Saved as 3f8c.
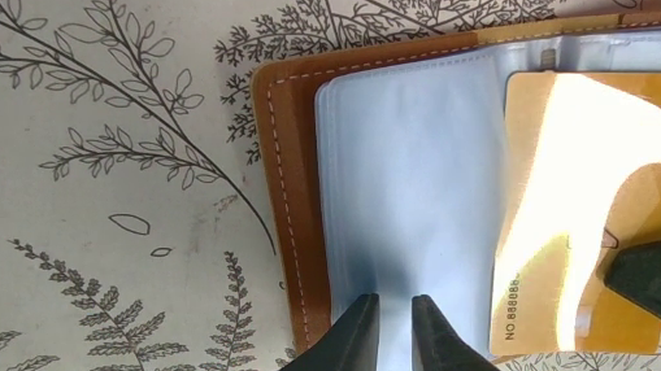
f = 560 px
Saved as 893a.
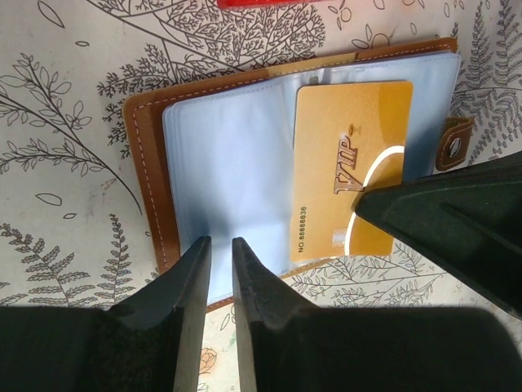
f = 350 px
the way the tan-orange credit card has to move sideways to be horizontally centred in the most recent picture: left.
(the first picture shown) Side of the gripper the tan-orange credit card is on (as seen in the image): right
